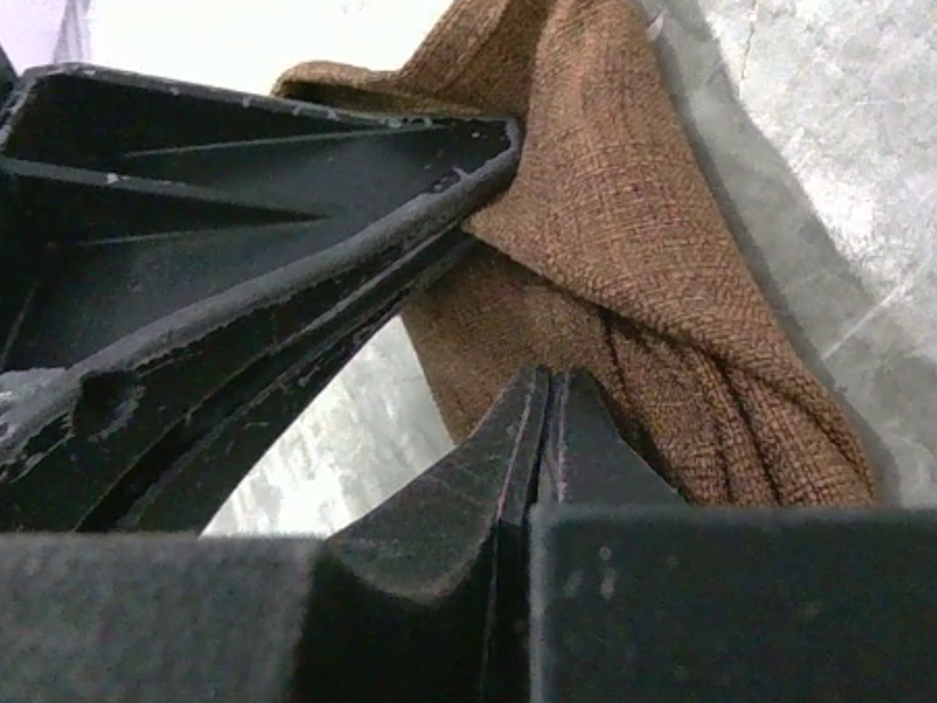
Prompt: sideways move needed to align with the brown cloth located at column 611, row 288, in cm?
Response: 0.8 cm to the right.

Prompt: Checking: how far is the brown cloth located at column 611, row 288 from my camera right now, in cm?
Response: 13.1 cm.

